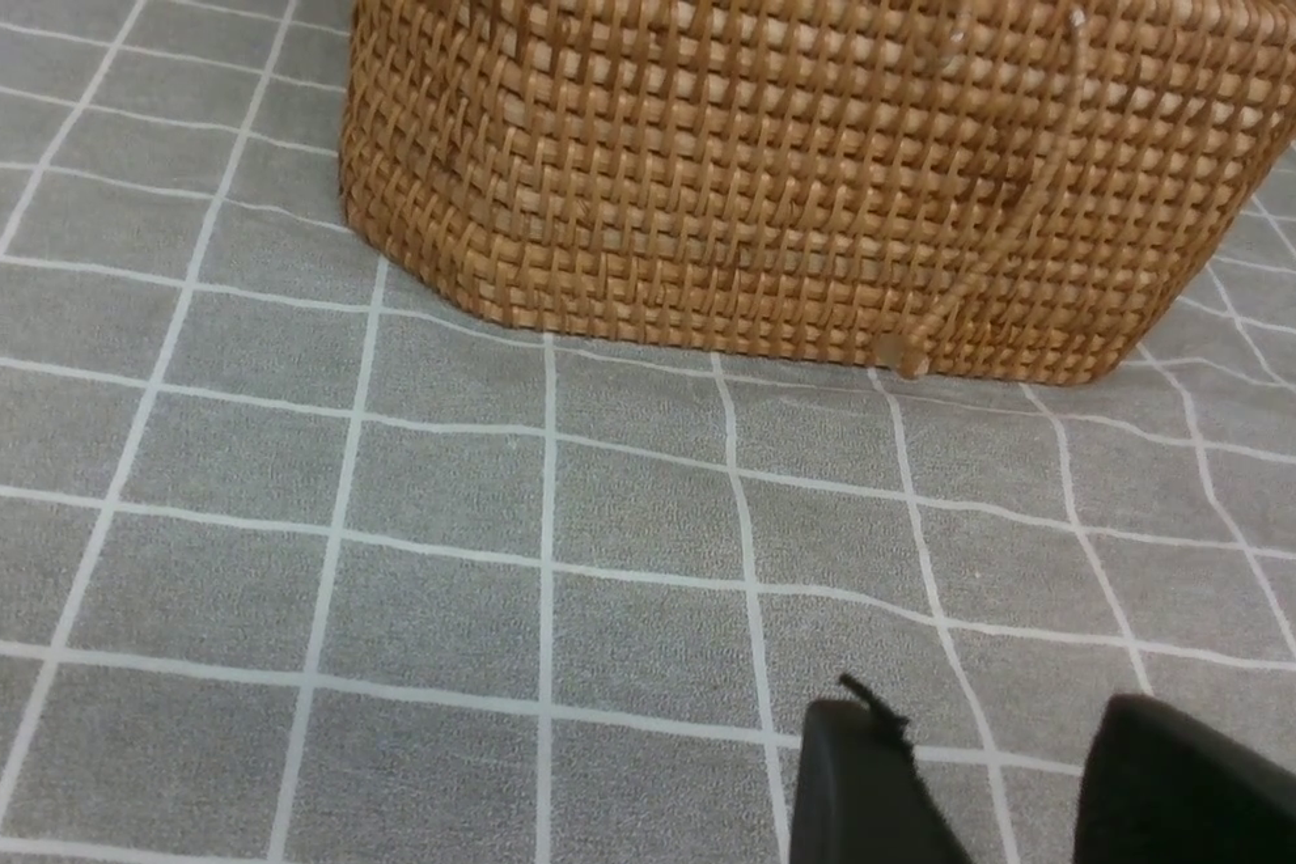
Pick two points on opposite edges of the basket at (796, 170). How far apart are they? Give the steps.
True size ≈ 25.1 cm
Opposite edges: (339, 192), (1254, 192)
Size in pixels = 1254 - 339 = 915 px
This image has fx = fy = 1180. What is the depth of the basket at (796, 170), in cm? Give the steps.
Distance = focal length * true size / size in pixels = 1180 * 25.1 / 915 = 32.4 cm
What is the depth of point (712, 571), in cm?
28.3
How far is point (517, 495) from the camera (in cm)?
28.8
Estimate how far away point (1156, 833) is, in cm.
10.4
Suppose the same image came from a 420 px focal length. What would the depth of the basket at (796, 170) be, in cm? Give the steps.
Distance = focal length * true size / size in pixels = 420 * 25.1 / 915 = 11.5 cm
